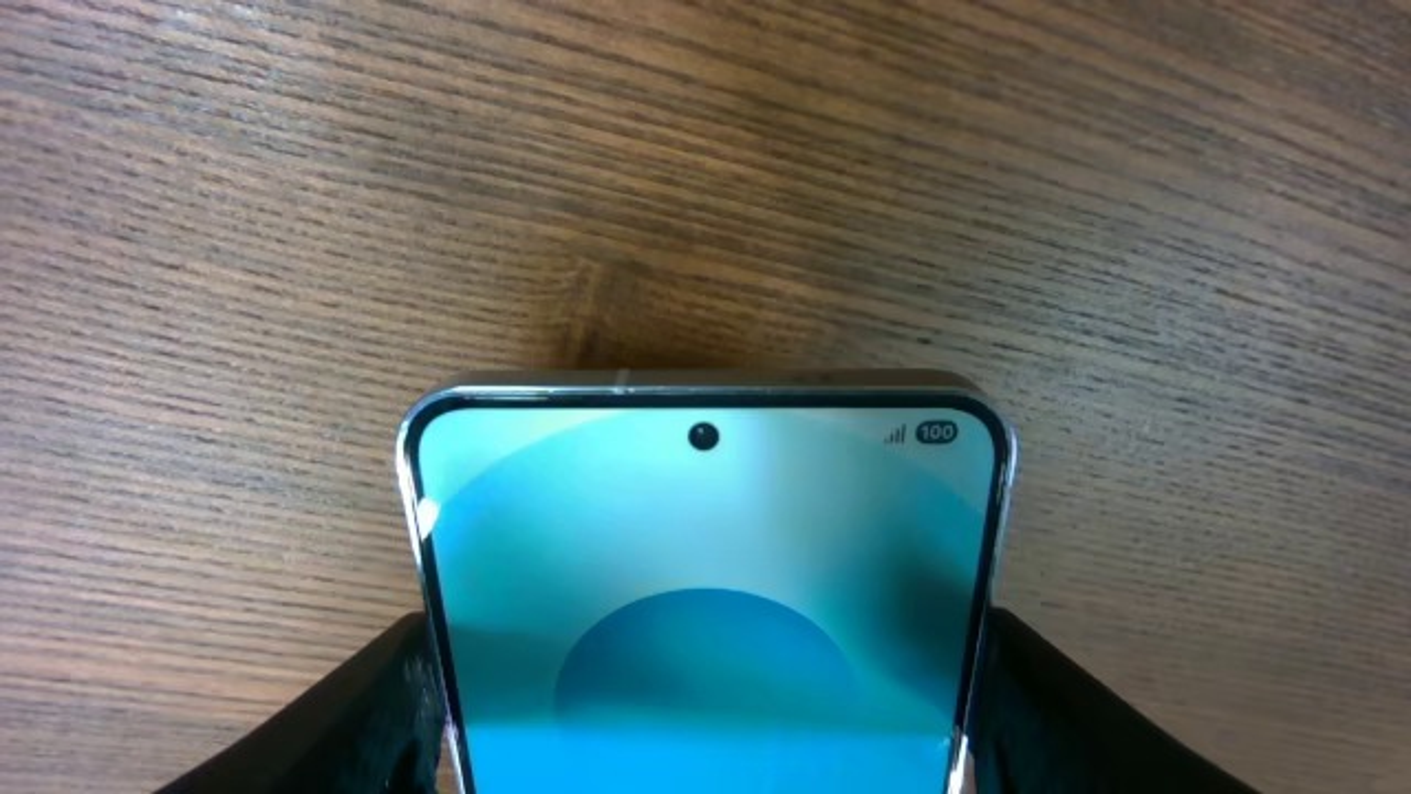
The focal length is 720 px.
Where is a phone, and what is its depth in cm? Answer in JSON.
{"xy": [708, 537], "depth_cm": 8.4}
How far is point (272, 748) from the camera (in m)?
0.062
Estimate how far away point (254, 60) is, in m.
0.086
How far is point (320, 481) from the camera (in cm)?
11.0
